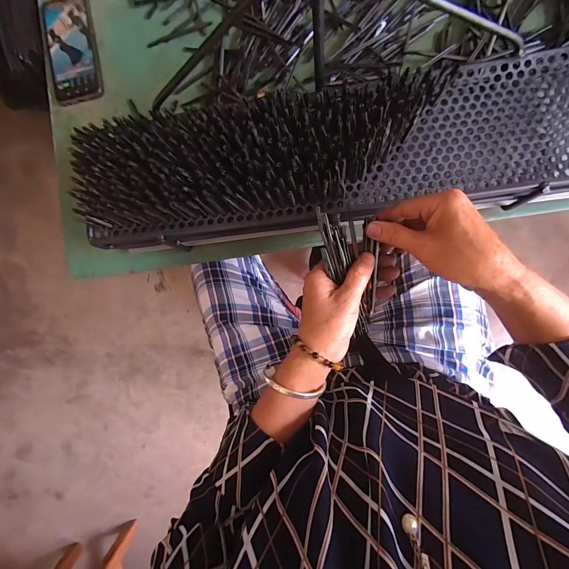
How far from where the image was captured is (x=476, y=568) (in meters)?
0.172

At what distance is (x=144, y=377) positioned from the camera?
115.2 centimetres

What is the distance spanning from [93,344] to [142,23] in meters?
1.087

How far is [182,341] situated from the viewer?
1.121m

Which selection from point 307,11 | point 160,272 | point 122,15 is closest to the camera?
point 307,11

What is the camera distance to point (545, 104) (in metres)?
0.312

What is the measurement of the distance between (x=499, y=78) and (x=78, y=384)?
1.503 metres

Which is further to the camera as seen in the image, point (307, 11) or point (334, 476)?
point (307, 11)

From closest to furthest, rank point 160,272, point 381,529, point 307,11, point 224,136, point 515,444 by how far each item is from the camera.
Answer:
1. point 381,529
2. point 515,444
3. point 224,136
4. point 307,11
5. point 160,272

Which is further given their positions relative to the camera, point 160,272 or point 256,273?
point 160,272

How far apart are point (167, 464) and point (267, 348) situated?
0.945 meters

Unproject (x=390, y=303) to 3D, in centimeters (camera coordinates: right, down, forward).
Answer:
(16.5, 2.9, 47.0)

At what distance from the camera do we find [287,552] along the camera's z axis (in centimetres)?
20.2

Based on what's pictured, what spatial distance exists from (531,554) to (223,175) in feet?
1.190

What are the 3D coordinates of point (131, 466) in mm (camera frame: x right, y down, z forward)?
(-584, 691, 1203)

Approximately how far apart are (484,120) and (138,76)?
19.24 inches

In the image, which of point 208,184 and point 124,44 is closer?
point 208,184

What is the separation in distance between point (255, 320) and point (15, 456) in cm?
136.0

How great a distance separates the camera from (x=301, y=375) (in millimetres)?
280

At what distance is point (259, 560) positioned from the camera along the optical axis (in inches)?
7.72

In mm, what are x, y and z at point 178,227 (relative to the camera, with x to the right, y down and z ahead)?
(-127, -69, 368)

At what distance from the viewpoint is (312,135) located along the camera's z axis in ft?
0.986

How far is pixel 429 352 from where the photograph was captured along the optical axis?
0.430 meters
